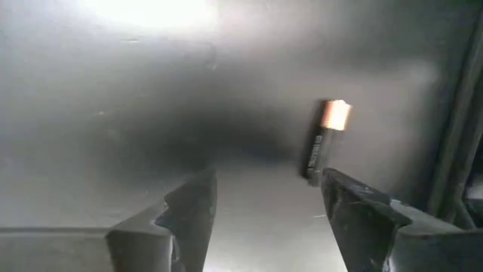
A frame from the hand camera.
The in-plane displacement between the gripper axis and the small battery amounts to 3.5 cm to the right and 1.6 cm up.
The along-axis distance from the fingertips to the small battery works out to 2.3 cm.
